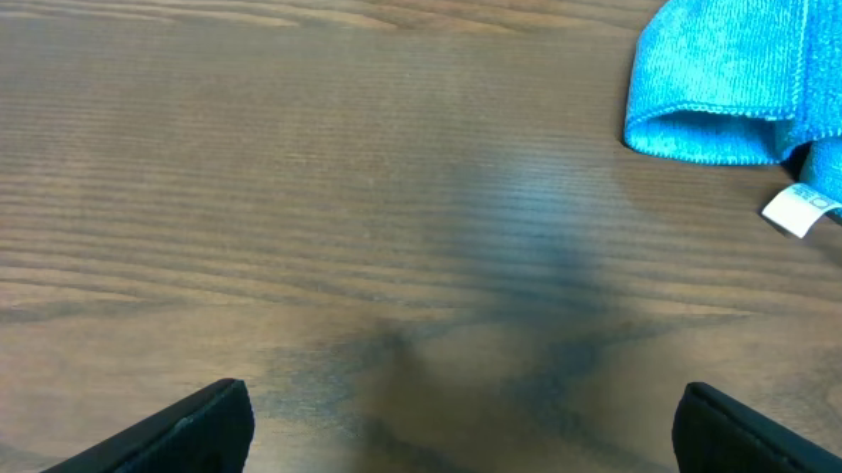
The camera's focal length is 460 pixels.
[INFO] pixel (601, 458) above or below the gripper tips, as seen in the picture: below
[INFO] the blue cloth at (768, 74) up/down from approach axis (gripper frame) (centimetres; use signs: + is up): +5.0
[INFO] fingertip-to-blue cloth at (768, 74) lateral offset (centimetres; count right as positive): +13.5
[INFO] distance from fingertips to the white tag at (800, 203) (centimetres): 21.7
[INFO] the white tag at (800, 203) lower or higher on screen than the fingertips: higher
